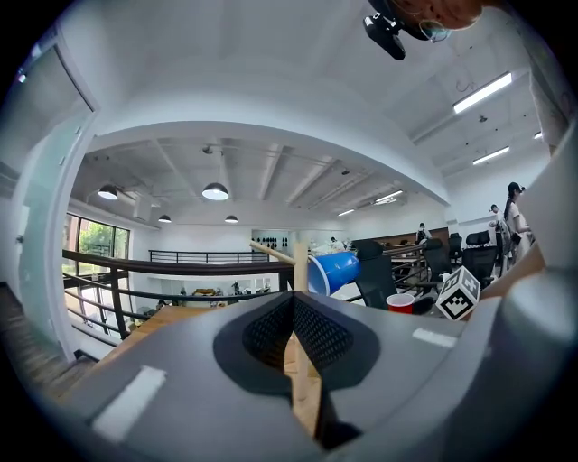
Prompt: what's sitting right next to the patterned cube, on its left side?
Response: a small red cup

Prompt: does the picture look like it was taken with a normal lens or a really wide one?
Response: it looks like a very wide fisheye lens, with curved lines and dark corners.

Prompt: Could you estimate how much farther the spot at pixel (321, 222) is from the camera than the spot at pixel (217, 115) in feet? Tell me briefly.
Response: Around 21.7 ft deeper.

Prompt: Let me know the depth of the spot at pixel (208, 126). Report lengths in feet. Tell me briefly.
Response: 3.0 ft or so.

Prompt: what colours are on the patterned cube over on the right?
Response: it's black and white.

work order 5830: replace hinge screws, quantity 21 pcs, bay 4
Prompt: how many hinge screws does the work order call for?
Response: it calls for 21 pcs.

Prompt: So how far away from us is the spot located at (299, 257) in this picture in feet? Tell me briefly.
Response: 0.6 ft or so.

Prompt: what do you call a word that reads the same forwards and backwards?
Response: it's called a palindrome.

